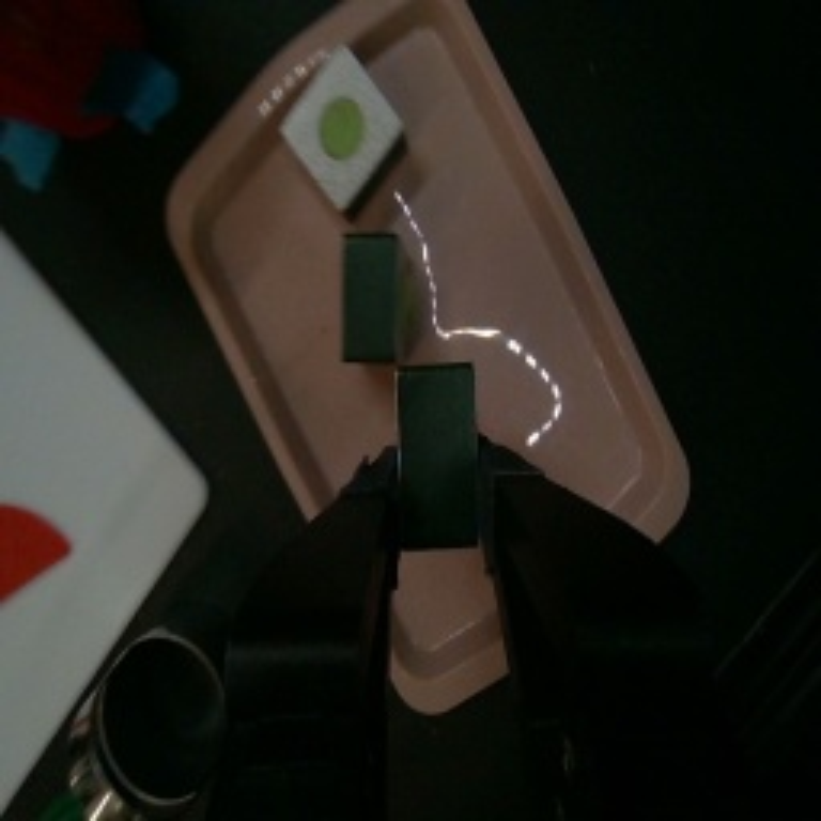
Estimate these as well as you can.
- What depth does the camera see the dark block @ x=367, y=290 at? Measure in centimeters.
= 18.4
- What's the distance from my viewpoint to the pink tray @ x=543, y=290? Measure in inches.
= 8.7
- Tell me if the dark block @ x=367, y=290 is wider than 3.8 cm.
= nope
